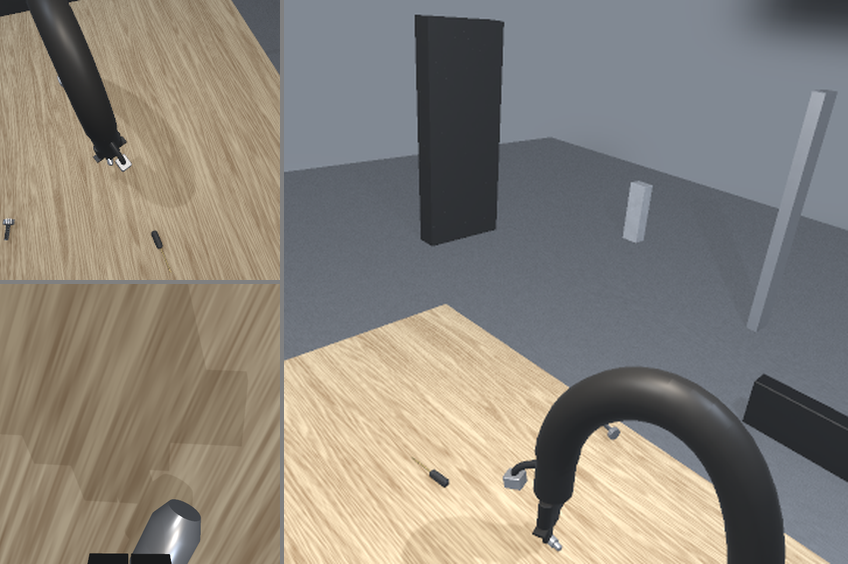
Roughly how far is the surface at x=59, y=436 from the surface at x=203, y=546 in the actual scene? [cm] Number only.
6.7
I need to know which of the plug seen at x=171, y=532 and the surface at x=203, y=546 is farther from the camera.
surface at x=203, y=546
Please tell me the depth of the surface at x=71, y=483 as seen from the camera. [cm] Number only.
12.6
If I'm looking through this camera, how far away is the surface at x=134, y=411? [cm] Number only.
11.8
